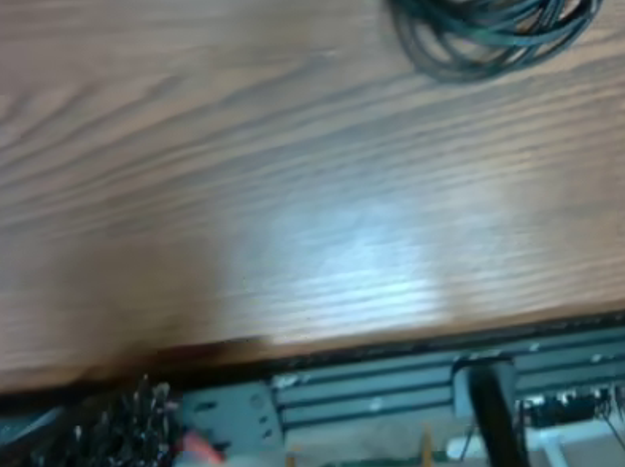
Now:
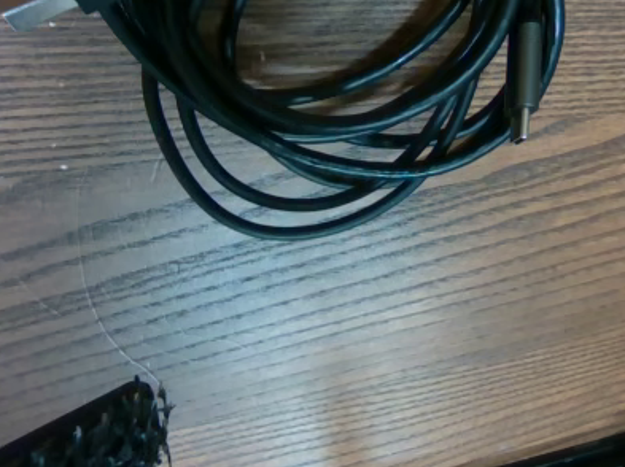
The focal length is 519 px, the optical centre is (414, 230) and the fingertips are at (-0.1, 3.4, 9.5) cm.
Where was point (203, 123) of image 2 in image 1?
[416, 25]
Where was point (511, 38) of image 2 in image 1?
out of view
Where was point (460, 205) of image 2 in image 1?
[555, 89]
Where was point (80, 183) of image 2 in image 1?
[337, 64]
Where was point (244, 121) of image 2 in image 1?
[443, 12]
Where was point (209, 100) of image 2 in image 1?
[429, 3]
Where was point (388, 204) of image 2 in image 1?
[517, 63]
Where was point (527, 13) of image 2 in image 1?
out of view
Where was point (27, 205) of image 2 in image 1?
[308, 77]
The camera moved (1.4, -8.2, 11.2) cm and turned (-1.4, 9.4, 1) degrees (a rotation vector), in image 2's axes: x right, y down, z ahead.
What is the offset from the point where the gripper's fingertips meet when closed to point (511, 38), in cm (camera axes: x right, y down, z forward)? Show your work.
In image 1: out of view, so can't triangulate
Depth ≈ 12.7 cm
Right of the camera = (x - centre x) × depth / focal length = (511 - 414) × 12.7 / 519 = 2.4 cm
Down from the camera = (y - centre y) × depth / focal length = (38 - 230) × 12.7 / 519 = -4.7 cm
Offset = (right, down, depth) - fingertips = (2.4, -4.7, 12.7) - (-0.1, 3.4, 9.5) = (2.5, -8.1, 3.2) cm
Would the fingertips close on that exact spot? no
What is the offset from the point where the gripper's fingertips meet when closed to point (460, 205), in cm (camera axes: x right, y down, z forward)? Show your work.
In image 1: (555, 89)
Lens distortion: small
With the camera's turn undone = (555, 89) rotated by (1.4, -9.4, -1) degrees = (465, 78)
Shift in y = 78 - 205 = -127 px
Pixels from centre = 78 - 230 = -152 px
Depth = (focal length × move down - pixels from centre × move ahead) / shift = (519 × (-8.2) - (-152) × 11.2) / (-127) = (-4255.8 - (-1702.4)) / (-127) = -2553.4 / (-127) = 20.1 cm
Right of the camera = (x - centre x) × depth / focal length = (460 - 414) × 20.1 / 519 = 1.8 cm
Down from the camera = (y - centre y) × depth / focal length = (205 - 230) × 20.1 / 519 = -1.0 cm
Offset = (right, down, depth) - fingertips = (1.8, -1.0, 20.1) - (-0.1, 3.4, 9.5) = (1.9, -4.4, 10.6) cm
Would the fingertips close on that exact spot? no
